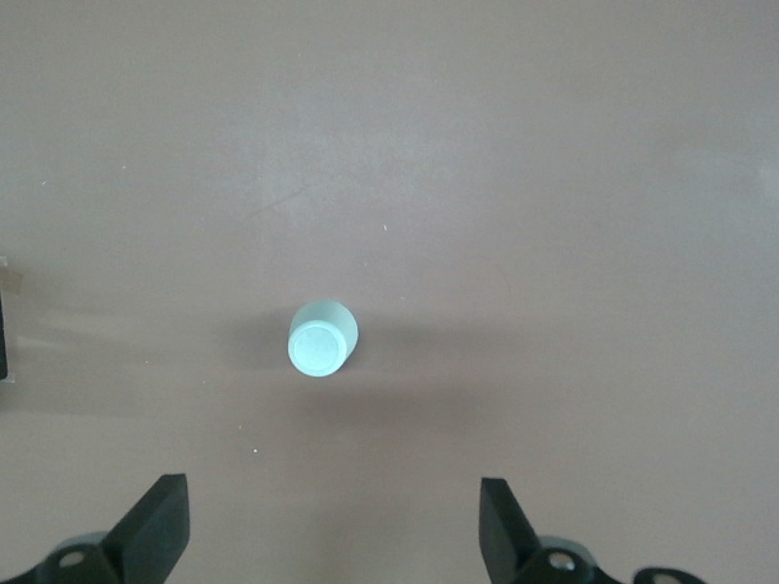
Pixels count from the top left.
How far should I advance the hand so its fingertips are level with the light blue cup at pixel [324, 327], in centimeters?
approx. 31.4 cm
